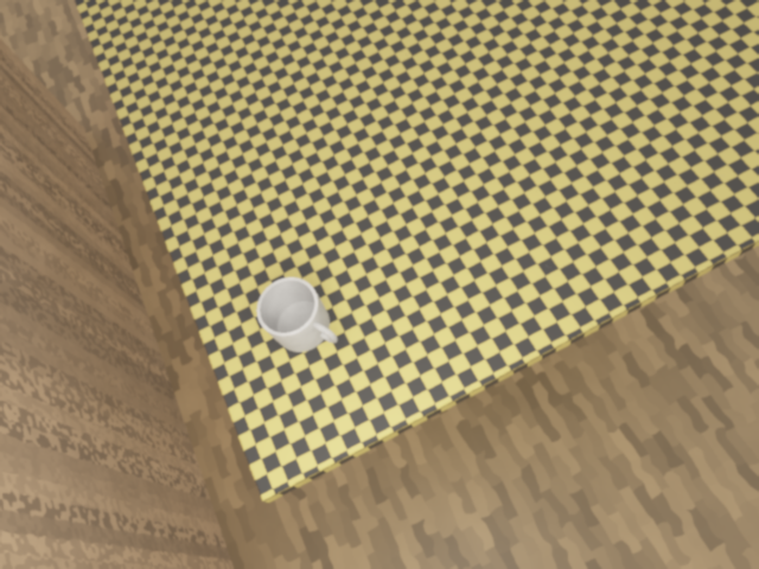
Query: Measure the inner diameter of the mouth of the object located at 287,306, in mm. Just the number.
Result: 86
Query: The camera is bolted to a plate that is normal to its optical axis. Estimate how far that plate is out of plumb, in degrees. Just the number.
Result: 64
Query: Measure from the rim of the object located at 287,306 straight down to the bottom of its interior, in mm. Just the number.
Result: 79
